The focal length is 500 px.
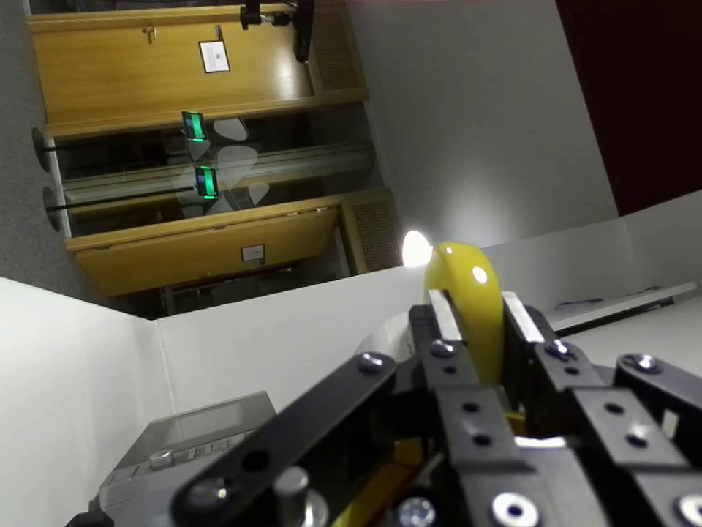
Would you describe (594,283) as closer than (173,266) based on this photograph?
Yes

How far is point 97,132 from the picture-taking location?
13.369ft

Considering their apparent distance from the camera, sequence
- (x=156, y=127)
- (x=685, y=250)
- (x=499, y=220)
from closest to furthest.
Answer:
(x=685, y=250) < (x=499, y=220) < (x=156, y=127)

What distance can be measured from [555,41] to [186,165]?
3128mm

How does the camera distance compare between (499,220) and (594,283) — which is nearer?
(594,283)

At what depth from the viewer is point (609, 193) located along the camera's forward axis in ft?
6.775

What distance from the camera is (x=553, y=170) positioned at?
2.375 meters

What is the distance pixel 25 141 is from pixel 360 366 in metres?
4.083

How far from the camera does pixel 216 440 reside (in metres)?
0.742

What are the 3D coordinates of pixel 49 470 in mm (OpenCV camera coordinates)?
(-321, 220, 549)

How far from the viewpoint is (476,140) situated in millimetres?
2997

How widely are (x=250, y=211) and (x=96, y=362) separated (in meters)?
3.598

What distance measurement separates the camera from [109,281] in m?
4.565

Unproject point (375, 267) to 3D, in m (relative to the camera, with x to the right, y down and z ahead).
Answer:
(0.217, 0.035, 4.340)

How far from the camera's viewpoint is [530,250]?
1819mm

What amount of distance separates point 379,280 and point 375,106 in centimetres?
319.8

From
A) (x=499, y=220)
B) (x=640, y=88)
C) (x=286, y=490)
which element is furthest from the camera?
(x=499, y=220)

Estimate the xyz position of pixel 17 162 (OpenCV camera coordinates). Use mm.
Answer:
(-2086, -635, 3235)

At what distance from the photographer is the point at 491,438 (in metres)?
0.083

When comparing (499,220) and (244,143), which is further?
(244,143)

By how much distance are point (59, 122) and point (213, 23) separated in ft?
5.062

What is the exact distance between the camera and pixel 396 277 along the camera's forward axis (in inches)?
66.12

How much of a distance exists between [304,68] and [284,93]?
1.066 ft
